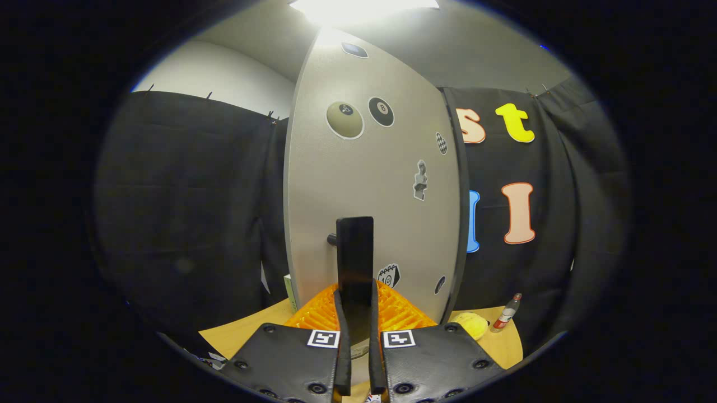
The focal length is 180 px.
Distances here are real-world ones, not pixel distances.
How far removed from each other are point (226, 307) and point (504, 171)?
1477 mm

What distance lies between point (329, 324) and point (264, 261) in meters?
1.04

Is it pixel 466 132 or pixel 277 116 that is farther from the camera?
pixel 277 116

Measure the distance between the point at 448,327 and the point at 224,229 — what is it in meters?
0.98

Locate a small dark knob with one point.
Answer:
[331, 239]

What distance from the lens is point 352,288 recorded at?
0.12 meters

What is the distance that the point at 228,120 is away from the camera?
0.71 m

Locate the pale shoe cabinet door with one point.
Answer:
(369, 190)

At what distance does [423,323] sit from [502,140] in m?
0.83

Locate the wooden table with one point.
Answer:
(246, 335)

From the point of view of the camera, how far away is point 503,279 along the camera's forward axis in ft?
1.83

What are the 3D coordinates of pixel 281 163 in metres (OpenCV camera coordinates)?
(-0.469, -0.294, 0.942)

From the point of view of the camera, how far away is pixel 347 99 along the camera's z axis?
6.04 inches

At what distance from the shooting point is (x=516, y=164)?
537mm

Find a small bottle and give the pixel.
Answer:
(507, 313)

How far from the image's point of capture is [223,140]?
2.324ft

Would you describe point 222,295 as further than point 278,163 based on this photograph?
No

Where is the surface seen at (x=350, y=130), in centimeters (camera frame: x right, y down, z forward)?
(-1.3, -8.3, 15.6)

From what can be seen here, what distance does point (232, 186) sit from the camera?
780 mm

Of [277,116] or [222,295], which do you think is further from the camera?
[277,116]

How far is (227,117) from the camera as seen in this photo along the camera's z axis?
27.56 inches
